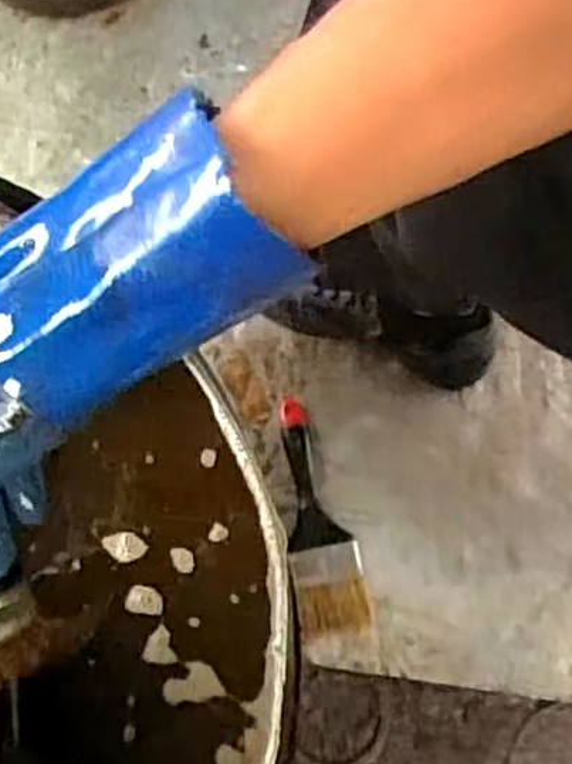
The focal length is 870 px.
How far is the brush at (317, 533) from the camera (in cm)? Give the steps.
Edges: (291, 396), (338, 636)
True span parallel to the image plane ≈ 21.9 cm
Span in the image = √((338 - 291)² + (636 - 396)²) = 245 px
Depth = focal length · true span / span in the image = 870 · 21.9 / 245 = 77.8 cm
